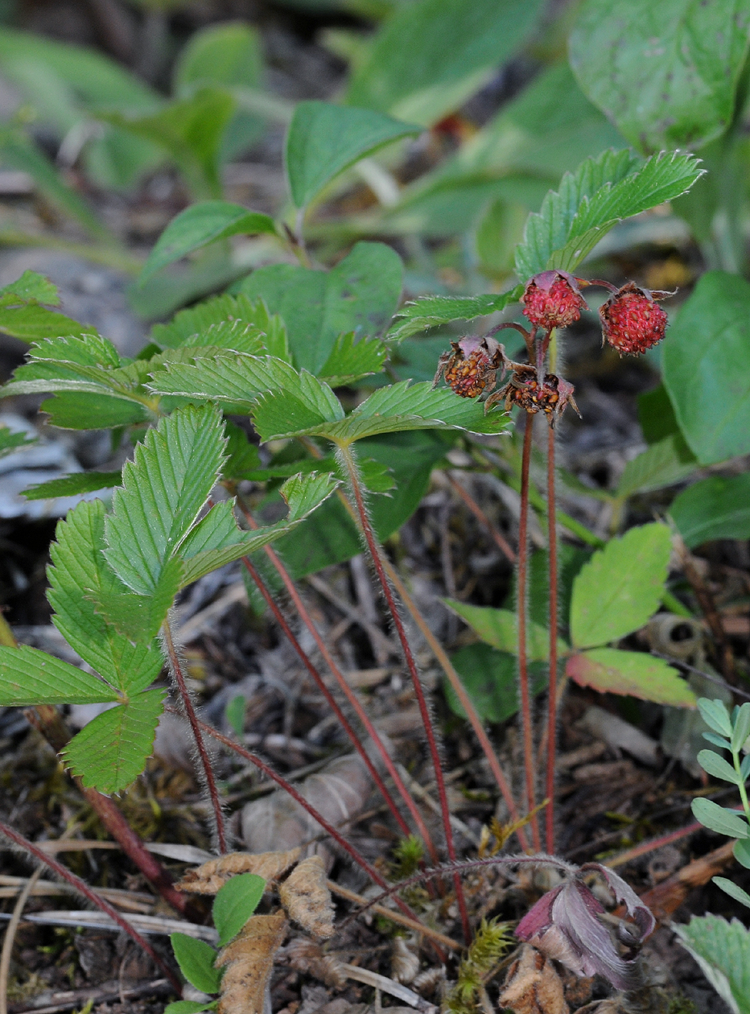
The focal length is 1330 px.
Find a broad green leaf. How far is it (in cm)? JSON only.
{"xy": [88, 599], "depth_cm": 23.1}
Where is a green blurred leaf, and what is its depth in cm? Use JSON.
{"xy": [331, 299], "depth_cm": 29.3}
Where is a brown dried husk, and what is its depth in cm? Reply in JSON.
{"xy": [236, 865], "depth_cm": 25.5}
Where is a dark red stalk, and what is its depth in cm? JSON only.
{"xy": [411, 668], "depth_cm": 24.9}
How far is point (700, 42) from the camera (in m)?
0.314
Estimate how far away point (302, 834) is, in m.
0.284
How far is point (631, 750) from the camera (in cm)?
30.6
